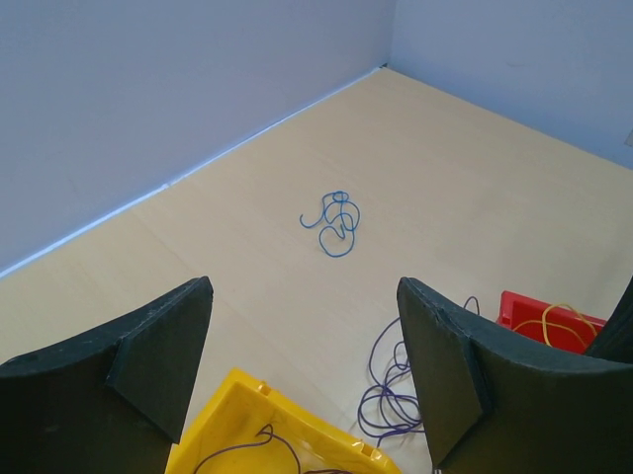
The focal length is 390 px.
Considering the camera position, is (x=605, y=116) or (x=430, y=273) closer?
(x=430, y=273)

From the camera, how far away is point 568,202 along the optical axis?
55.8 cm

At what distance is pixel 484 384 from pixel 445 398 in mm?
24

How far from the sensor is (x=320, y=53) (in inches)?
26.46

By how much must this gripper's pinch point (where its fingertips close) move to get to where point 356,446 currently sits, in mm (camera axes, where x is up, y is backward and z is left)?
(-131, -128, -33)

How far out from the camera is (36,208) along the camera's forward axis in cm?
45.5

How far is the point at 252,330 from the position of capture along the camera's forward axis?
0.42m

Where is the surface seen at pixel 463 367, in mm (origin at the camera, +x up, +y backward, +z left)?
(-27, -83, -31)

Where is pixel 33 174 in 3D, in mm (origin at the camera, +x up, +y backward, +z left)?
(77, -433, 323)

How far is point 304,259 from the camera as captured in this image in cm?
48.5

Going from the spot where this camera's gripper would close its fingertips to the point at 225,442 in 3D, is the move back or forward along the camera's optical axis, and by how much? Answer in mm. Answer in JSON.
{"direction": "forward", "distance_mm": 186}

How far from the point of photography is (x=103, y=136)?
46.9cm

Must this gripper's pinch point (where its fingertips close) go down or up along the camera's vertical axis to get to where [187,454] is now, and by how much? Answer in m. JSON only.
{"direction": "down", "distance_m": 0.139}

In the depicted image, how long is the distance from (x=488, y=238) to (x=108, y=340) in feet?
1.66

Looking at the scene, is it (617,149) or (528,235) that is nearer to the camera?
(528,235)

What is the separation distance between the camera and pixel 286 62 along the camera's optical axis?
0.62 m

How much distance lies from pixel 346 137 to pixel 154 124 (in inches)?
11.87

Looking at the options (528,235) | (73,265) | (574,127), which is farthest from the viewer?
(574,127)

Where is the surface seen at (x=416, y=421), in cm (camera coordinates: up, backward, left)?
(-16.7, -35.8, -9.1)

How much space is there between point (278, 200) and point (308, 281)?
0.15 m

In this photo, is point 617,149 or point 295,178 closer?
point 295,178

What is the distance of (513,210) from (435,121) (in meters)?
0.23

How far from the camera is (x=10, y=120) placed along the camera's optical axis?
0.39 meters

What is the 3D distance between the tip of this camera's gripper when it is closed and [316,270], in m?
0.33

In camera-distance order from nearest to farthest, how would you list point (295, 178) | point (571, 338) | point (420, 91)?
point (571, 338)
point (295, 178)
point (420, 91)

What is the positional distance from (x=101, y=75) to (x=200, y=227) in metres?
0.21

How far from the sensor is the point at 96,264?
18.65 inches
